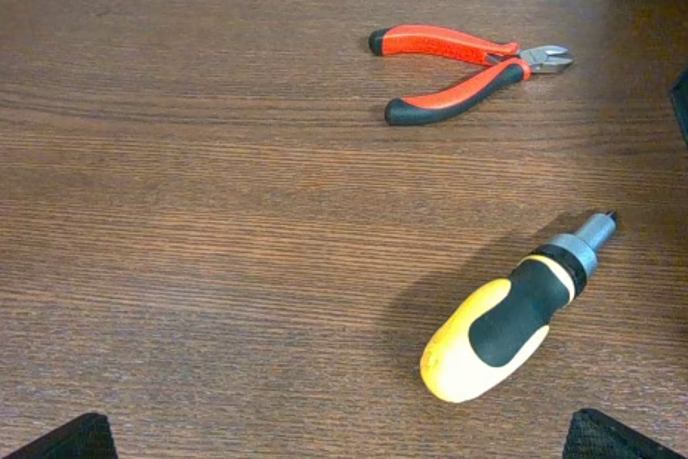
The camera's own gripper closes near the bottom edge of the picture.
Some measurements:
Operator: In image terms, is the pliers at (511, 61) left of the end effector? Yes or no?
Robot: No
Operator: If the jaws kept going straight ahead, would they pass within 1 inch of the screwdriver at (494, 330)? Yes or no?
Robot: No
Operator: How far ahead along the tool axis is the screwdriver at (494, 330) from the TCP in inches? Just the number.
Robot: 2.7
Operator: With 20 inches more along my pointing direction, would I still be short of the pliers at (511, 61)? Yes or no?
Robot: No
Operator: What vertical offset, in the gripper frame, lies between the pliers at (511, 61) and the gripper's approach axis in inches? Just the number. Count up as positive.
Robot: +2.3
